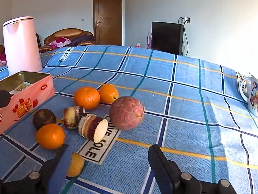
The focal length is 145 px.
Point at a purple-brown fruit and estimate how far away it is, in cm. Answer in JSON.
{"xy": [126, 113], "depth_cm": 18.8}
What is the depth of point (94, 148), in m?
0.18
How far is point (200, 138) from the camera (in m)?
0.18
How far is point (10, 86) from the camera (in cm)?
33.3
